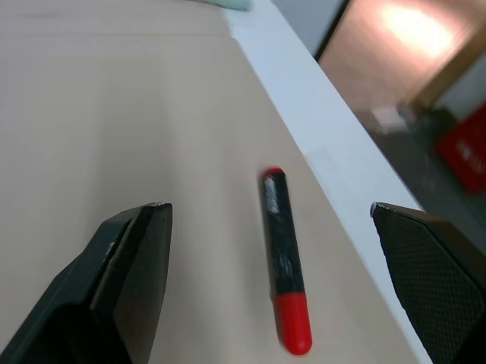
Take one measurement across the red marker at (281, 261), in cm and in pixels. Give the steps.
Actual span ~ 2.0 cm
Endpoints: (267, 264), (299, 259)
Span in the image = sqrt((299 - 267)**2 + (264 - 259)**2) = 32 px
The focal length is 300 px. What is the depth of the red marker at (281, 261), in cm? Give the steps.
Depth = focal length * actual span / span in the image = 300 * 2.0 / 32 = 18.8 cm
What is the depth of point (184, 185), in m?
0.210
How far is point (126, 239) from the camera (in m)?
0.068
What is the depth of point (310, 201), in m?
0.232
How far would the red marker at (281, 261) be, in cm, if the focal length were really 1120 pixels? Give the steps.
Depth = focal length * actual span / span in the image = 1120 * 2.0 / 32 = 70.0 cm
